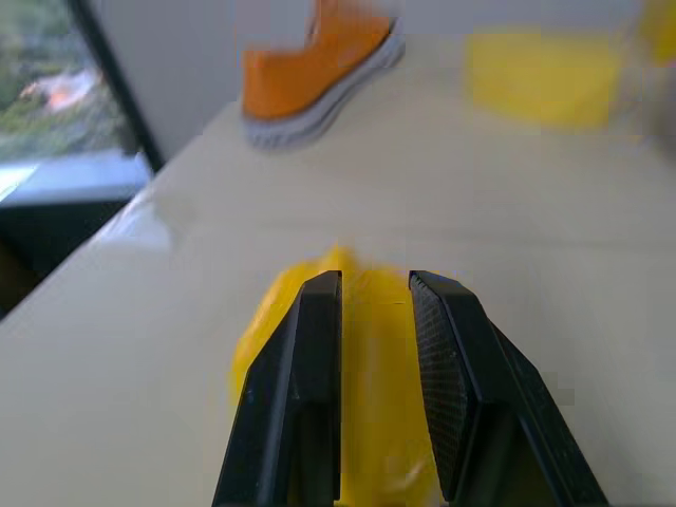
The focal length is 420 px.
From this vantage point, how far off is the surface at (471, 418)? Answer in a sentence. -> The range from the camera to the surface at (471, 418) is 61 mm.
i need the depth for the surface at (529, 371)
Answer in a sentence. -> The camera is separated from the surface at (529, 371) by 66 mm.
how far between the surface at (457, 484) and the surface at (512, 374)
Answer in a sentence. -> The surface at (457, 484) and the surface at (512, 374) sit about 21 mm from each other.
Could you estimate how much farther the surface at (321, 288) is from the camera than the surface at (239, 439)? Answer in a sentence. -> The surface at (321, 288) is farther from the camera than the surface at (239, 439) by 23 mm.
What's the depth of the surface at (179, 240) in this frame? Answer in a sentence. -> The distance from the camera to the surface at (179, 240) is 268 mm.
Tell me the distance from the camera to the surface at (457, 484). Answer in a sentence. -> Along the camera's viewing axis, the surface at (457, 484) is 67 mm out.
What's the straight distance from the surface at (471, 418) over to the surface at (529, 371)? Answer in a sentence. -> The surface at (529, 371) lies at a distance from the surface at (471, 418) of about 13 mm.
